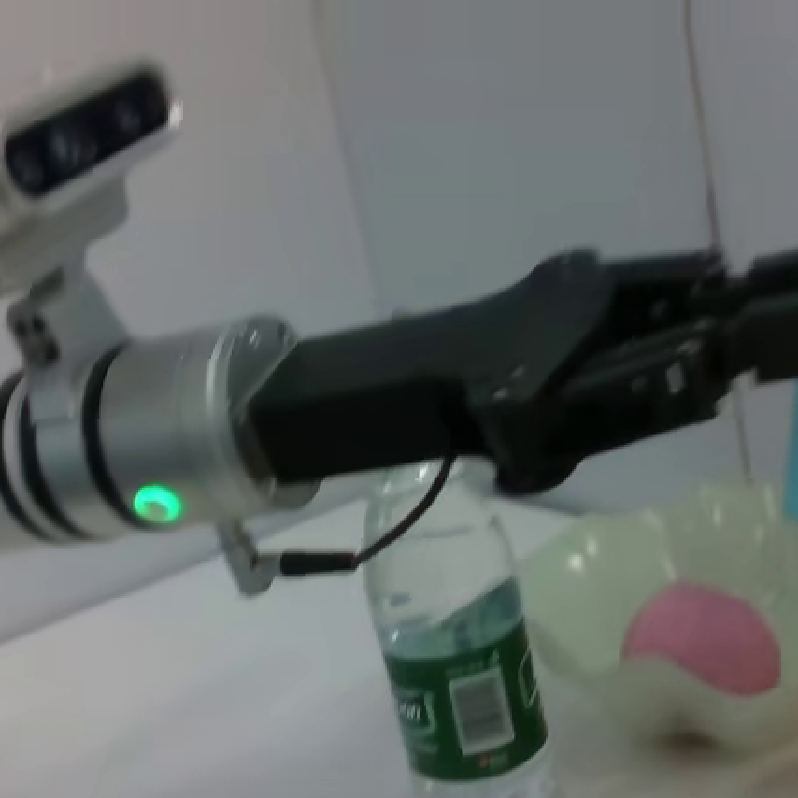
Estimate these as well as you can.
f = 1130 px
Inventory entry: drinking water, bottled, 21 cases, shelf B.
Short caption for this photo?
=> Robot arm above a tabletop
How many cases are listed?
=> The entry lists 21 cases.
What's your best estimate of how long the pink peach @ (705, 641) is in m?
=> 0.060 m
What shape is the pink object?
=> Rounded, like an egg
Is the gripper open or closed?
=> The gripper's tips run out of the frame, so it isn't clear whether it is open or closed.
